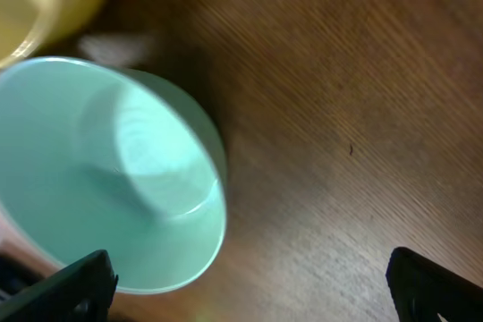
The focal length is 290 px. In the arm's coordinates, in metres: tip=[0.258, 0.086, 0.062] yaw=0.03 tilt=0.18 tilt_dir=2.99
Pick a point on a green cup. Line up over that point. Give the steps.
Green cup: pixel (98, 146)
Where the gripper would land: (277, 169)
Gap right in the image ≈ -0.106 m
Gap up in the image ≈ 0.006 m
Image right, in the arm's axes = (cos(yaw), sin(yaw)) = (cos(0.03), sin(0.03)) = (1.000, 0.030)
Image up, in the arm's axes = (-sin(yaw), cos(yaw)) = (-0.030, 1.000)
Move = gap right * image right + gap up * image up = -0.106 * (1.000, 0.030) + 0.006 * (-0.030, 1.000) = (-0.106, 0.003) m
New position = tip + move = (0.258, 0.086) + (-0.106, 0.003) = (0.152, 0.089) m
Distance to move = sqrt((-0.106)^2 + 0.003^2) = 0.106 m
Lined up already (within 0.02 m)? 0.106 >= 0.02, so no
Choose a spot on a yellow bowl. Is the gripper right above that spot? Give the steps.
Yellow bowl: pixel (13, 26)
Where the gripper would land: (277, 169)
Gap right in the image ≈ -0.130 m
Gap up in the image ≈ 0.071 m
Image right, in the arm's axes = (cos(yaw), sin(yaw)) = (cos(0.03), sin(0.03)) = (1.000, 0.030)
Image up, in the arm's axes = (-sin(yaw), cos(yaw)) = (-0.030, 1.000)
Move = gap right * image right + gap up * image up = -0.130 * (1.000, 0.030) + 0.071 * (-0.030, 1.000) = (-0.132, 0.067) m
New position = tip + move = (0.258, 0.086) + (-0.132, 0.067) = (0.126, 0.153) m
Distance to move = sqrt((-0.132)^2 + 0.067^2) = 0.148 m
Lined up (within 0.02 m)? 0.148 >= 0.02, so no
